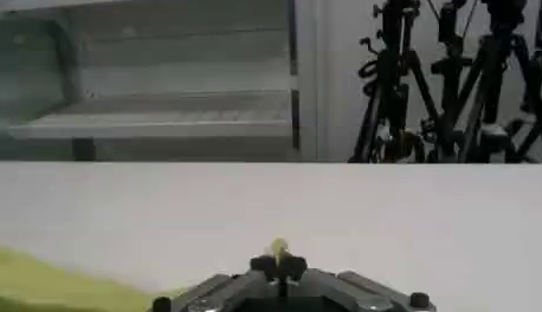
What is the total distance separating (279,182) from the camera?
52.8 cm

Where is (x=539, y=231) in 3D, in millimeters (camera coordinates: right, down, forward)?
(262, 74, 378)

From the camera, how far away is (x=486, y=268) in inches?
13.02

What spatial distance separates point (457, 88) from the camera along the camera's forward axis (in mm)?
1043

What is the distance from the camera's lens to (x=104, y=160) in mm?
1562

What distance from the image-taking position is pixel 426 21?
4.472 ft

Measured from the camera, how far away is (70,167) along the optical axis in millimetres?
642

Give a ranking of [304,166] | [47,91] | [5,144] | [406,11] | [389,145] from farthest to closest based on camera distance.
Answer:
[47,91], [5,144], [389,145], [406,11], [304,166]

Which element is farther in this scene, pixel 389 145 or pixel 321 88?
pixel 321 88

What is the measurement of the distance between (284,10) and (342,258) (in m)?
1.068

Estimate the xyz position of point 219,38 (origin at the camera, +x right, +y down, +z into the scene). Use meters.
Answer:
(-0.174, -0.394, 1.347)

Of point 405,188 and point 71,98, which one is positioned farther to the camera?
point 71,98

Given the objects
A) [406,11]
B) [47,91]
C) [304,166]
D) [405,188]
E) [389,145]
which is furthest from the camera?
[47,91]

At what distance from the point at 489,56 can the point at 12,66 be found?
4.595ft

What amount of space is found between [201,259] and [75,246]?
0.484 ft

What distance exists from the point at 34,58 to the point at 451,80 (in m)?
1.315

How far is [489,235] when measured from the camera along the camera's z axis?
37.7 cm

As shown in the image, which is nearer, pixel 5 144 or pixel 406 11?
pixel 406 11

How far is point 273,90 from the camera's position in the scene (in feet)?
4.455

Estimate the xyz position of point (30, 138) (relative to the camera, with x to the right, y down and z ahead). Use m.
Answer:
(-0.809, -0.057, 1.308)

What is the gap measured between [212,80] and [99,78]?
1.468 ft

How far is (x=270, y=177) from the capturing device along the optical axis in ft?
1.781

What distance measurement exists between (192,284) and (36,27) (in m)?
1.357
